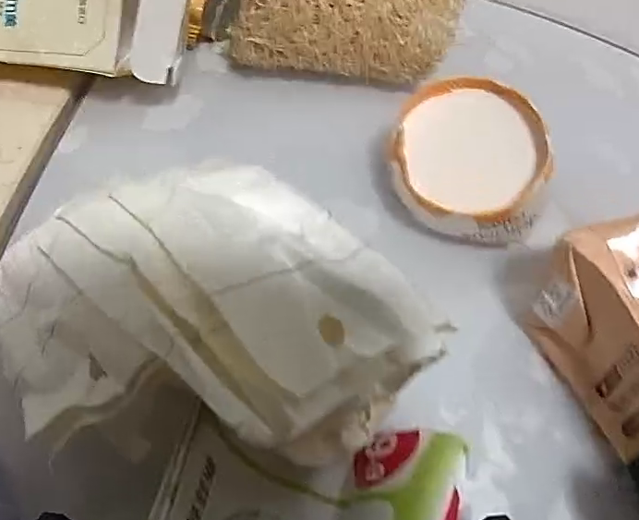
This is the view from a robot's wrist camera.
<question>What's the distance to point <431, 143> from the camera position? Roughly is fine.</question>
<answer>18 cm.</answer>
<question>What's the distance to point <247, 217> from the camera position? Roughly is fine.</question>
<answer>11 cm.</answer>
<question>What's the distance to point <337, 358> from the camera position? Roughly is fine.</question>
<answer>10 cm.</answer>
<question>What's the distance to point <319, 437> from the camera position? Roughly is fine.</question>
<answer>10 cm.</answer>
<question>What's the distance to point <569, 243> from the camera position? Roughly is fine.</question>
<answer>14 cm.</answer>
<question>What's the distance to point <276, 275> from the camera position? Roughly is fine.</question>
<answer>10 cm.</answer>
